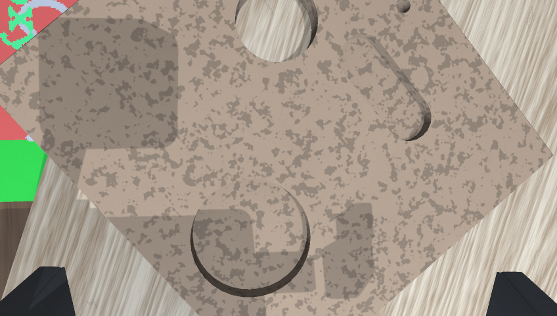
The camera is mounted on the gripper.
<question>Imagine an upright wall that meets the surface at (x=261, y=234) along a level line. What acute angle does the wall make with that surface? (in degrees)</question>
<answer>90 deg</answer>
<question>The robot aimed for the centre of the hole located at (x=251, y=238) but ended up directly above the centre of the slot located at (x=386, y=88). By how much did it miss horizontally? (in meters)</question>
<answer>0.08 meters</answer>
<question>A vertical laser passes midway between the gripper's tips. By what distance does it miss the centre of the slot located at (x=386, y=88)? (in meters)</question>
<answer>0.08 meters</answer>
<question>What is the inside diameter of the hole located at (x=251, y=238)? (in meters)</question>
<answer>0.05 meters</answer>
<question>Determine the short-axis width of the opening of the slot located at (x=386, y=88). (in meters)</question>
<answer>0.02 meters</answer>
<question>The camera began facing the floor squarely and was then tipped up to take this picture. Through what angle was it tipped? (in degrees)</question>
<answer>7 deg</answer>
